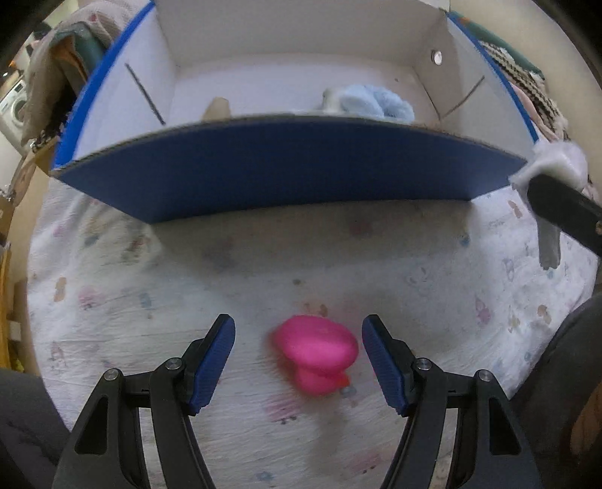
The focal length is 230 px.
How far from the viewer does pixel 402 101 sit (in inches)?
5.68

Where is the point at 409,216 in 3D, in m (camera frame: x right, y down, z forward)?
(0.096, -0.034, 0.183)

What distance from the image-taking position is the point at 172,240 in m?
0.16

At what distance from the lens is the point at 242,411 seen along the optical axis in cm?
12.1

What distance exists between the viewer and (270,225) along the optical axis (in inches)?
6.72

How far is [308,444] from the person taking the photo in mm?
115

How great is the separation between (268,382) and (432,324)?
125mm

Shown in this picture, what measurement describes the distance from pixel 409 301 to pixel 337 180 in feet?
0.33

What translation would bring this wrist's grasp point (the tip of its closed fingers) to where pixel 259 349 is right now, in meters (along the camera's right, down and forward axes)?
(-0.025, 0.025, 0.008)

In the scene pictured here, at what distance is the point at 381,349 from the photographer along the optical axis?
8.7cm

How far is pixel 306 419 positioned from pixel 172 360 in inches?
3.82

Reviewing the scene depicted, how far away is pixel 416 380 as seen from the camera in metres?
0.07

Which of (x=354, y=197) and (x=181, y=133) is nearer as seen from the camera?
(x=181, y=133)

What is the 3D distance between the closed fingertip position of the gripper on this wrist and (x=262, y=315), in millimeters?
29

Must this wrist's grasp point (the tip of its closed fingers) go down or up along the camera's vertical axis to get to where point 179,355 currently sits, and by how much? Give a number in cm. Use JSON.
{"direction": "down", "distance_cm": 3.2}

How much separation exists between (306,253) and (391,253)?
0.07 metres

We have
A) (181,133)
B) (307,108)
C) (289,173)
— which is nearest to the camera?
(181,133)

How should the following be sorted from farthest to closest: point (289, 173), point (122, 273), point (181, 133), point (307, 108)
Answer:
point (307, 108), point (122, 273), point (289, 173), point (181, 133)

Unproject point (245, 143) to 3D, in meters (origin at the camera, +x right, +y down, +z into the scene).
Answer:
(-0.021, -0.045, 0.082)

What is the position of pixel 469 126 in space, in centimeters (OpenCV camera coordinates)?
(18.9, -14.4, 17.4)

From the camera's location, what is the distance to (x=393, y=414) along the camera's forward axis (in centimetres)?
12.3

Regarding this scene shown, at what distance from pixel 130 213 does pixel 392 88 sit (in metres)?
0.30

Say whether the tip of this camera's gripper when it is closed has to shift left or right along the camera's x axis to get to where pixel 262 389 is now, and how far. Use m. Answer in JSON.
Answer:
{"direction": "left", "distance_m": 0.022}

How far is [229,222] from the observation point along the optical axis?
0.554 feet

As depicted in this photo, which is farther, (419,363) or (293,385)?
(293,385)

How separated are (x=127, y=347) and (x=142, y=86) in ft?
0.70
